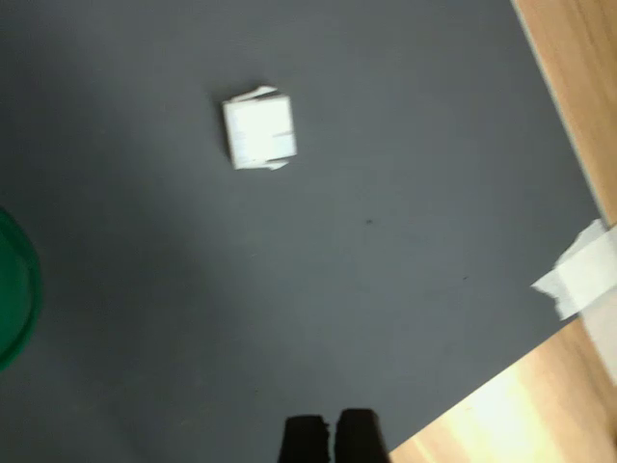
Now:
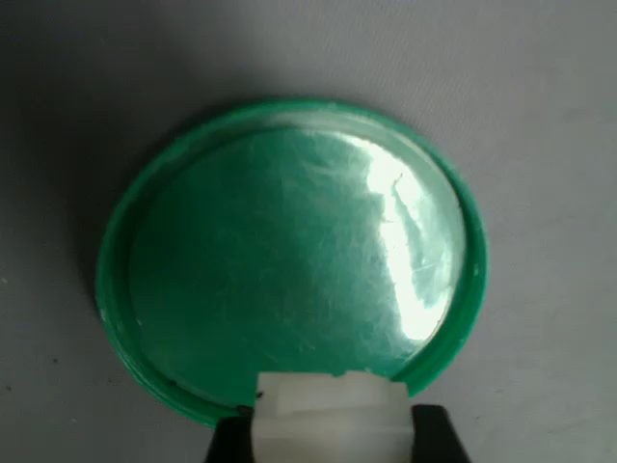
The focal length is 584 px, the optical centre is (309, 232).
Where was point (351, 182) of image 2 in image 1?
out of view
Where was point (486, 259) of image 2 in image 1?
[34, 254]
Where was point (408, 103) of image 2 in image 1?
out of view
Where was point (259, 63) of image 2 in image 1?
out of view
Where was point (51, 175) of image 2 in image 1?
out of view
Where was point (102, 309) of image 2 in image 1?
out of view
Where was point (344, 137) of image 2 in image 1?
out of view
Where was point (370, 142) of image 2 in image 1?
out of view
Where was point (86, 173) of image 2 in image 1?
out of view
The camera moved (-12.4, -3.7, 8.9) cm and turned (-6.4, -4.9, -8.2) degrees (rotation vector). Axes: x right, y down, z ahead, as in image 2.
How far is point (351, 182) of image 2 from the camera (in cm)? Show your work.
Match in image 1: out of view, so can't triangulate
Depth by eye: about 12.9 cm
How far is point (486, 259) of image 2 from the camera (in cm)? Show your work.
Match in image 1: (34, 254)
Lens distortion: small
With the camera's turn undone = (34, 254) rotated by (6.4, 4.9, 8.2) degrees = (96, 154)
Parallax in x = 96 - 486 = -390 px
Pixels from centre = 96 - 309 = -213 px
Depth = (focal length * move right - pixels from centre * move ahead) / parallax = (584 * (-12.4) - (-213) * 8.9) / (-390) = (-7241.6 - (-1895.7)) / (-390) = -5345.9 / (-390) = 13.7 cm
